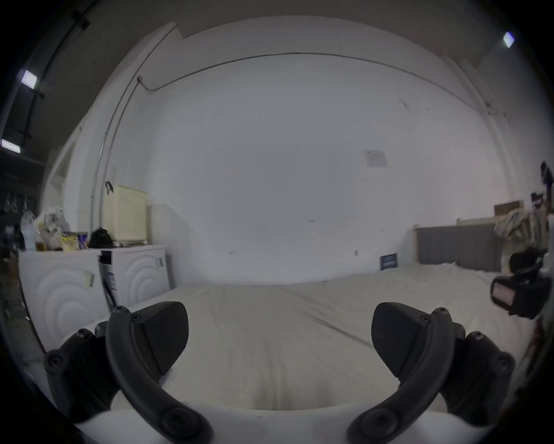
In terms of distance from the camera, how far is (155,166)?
4.518ft

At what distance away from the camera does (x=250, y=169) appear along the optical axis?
1293mm

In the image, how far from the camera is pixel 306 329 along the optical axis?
0.523 metres

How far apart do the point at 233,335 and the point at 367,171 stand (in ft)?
4.786

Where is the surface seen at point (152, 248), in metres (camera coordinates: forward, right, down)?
(1.023, -0.962, 0.197)

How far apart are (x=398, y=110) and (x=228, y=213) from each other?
2153 mm

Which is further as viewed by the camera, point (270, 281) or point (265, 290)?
point (270, 281)

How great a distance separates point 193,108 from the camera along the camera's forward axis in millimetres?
1389

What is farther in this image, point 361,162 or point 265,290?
point 361,162

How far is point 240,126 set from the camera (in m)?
1.326

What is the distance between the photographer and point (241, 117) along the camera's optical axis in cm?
133.3

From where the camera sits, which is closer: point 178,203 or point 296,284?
point 296,284

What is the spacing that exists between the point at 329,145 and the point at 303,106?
0.485 m

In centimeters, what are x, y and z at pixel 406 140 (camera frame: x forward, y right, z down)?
(122.3, 135.0, -85.3)

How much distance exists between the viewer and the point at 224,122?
1341mm

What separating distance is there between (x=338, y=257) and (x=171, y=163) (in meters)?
1.765

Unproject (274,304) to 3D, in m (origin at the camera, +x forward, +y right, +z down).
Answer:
(0.785, -0.015, 0.424)

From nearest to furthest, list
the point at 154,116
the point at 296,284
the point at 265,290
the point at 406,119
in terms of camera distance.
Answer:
the point at 265,290 → the point at 296,284 → the point at 406,119 → the point at 154,116

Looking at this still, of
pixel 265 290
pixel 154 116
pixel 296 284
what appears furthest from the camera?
pixel 154 116

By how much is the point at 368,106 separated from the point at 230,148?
4.886ft

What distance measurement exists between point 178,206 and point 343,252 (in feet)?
4.826

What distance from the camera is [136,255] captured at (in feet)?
2.763

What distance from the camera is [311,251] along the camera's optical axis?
121.7 cm
